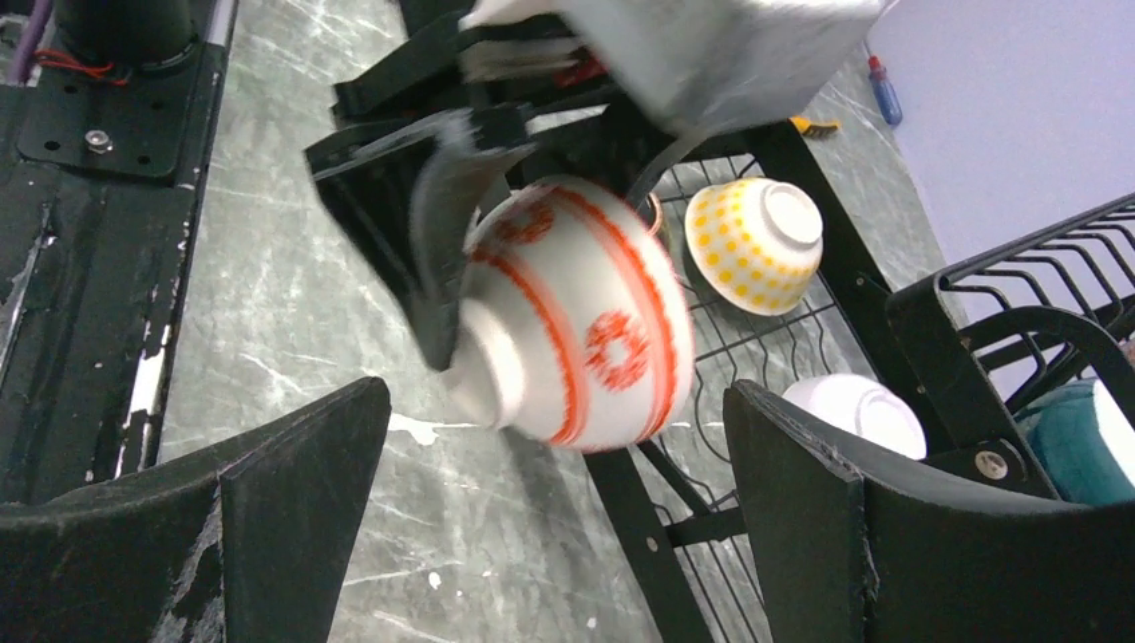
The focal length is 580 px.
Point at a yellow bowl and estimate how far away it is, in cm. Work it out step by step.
Pixel: (754, 221)
Edge pixels: (754, 178), (754, 312)
Apparent size = 312 - 178 = 134 px
Real size: about 10.2 cm
Distance = focal length * real size / apparent size = 580 * 10.2 / 134 = 44.1 cm
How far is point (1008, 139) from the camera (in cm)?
60.9
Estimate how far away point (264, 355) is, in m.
0.32
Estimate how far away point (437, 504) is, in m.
0.33
